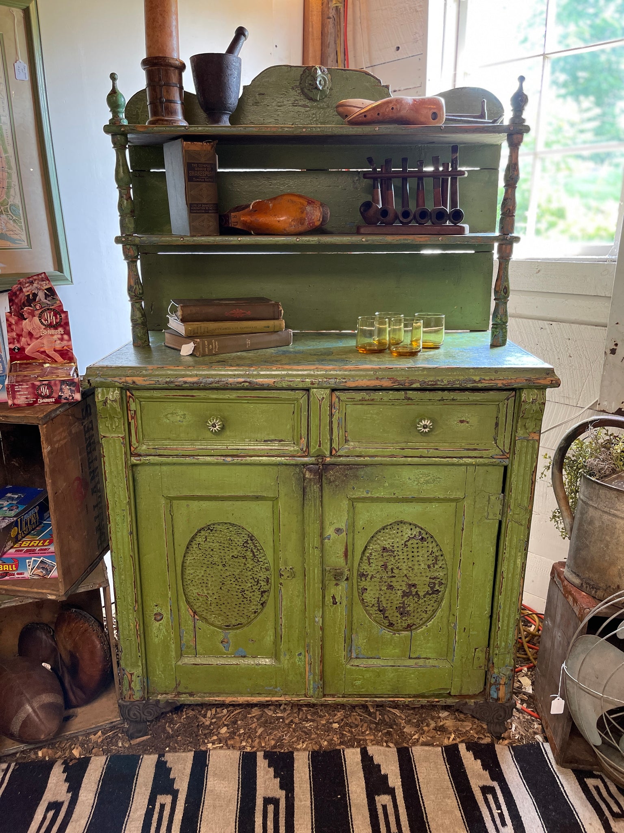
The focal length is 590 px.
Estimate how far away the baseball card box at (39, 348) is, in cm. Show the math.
Endpoints: (30, 275), (46, 403)
True size ~ 37.7 cm
Size in the image = sqrt((46 - 30)**2 + (403 - 275)**2) = 129 px
Depth = focal length * true size / size in the image = 590 * 37.7 / 129 = 172.4 cm
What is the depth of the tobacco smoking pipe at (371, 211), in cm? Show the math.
Endpoints: (369, 200), (369, 224)
True size ~ 7.9 cm
Size in the image = 224 - 200 = 24 px
Depth = focal length * true size / size in the image = 590 * 7.9 / 24 = 194.2 cm
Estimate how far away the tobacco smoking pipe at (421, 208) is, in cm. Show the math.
Endpoints: (422, 160), (422, 224)
True size ~ 21.0 cm
Size in the image = 224 - 160 = 64 px
Depth = focal length * true size / size in the image = 590 * 21.0 / 64 = 193.6 cm
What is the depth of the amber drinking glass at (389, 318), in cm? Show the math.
Endpoints: (388, 311), (388, 343)
True size ~ 9.9 cm
Size in the image = 343 - 311 = 32 px
Depth = focal length * true size / size in the image = 590 * 9.9 / 32 = 182.5 cm
